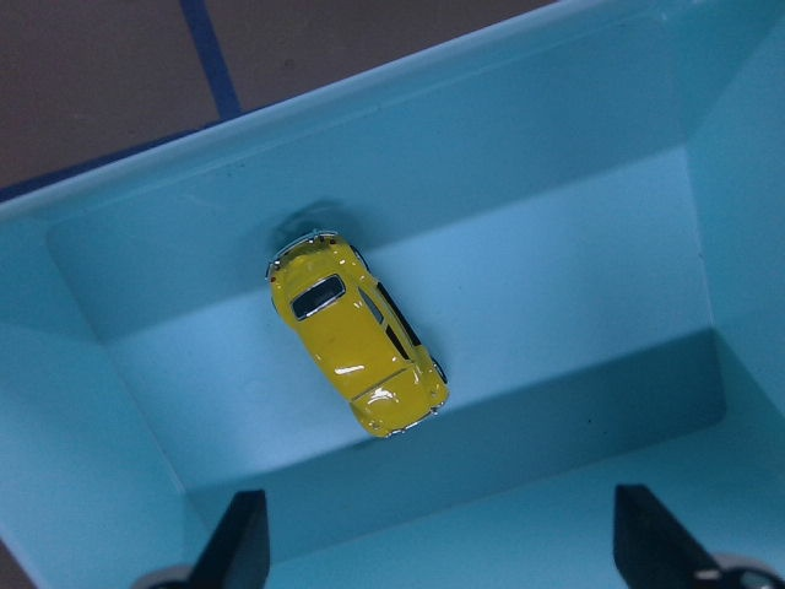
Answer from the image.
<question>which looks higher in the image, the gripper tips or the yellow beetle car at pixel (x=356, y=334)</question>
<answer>In the image, the yellow beetle car at pixel (x=356, y=334) appears higher than the gripper tips.</answer>
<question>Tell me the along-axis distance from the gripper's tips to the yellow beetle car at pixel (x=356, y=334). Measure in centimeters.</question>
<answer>Estimated 8.5 cm.</answer>
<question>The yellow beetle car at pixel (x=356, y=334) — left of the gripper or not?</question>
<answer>yes</answer>
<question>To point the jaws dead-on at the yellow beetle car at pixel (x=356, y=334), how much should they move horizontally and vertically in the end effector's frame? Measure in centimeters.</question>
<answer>You'd move 2.9 cm left and 3.4 cm up.</answer>
